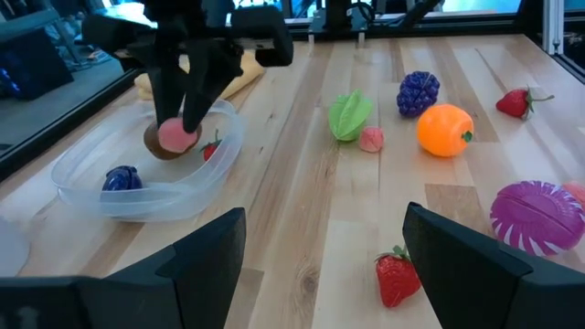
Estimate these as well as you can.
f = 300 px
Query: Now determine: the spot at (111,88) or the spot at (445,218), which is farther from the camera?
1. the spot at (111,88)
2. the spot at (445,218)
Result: 1
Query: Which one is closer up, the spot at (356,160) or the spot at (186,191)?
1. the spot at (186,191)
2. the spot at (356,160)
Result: 1
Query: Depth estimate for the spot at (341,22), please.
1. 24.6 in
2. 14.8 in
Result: 1
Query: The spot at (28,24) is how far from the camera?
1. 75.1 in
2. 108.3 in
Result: 2
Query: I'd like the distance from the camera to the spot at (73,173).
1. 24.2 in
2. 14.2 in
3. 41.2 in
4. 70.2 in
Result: 2
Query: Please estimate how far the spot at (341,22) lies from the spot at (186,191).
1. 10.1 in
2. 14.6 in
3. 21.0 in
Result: 3
